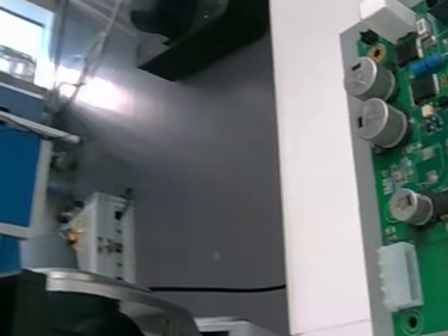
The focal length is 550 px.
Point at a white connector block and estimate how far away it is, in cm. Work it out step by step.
Pixel: (385, 16)
Edge pixels: (364, 1), (411, 33)
Apparent size = √((411 - 364)² + (33 - 1)²) = 57 px
Real size ≈ 2.5 cm
Distance from the camera = focal length · real size / apparent size = 550 · 2.5 / 57 = 24.1 cm
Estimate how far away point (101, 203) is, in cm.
213.3
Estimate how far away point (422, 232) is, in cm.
21.3
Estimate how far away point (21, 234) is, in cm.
248.0
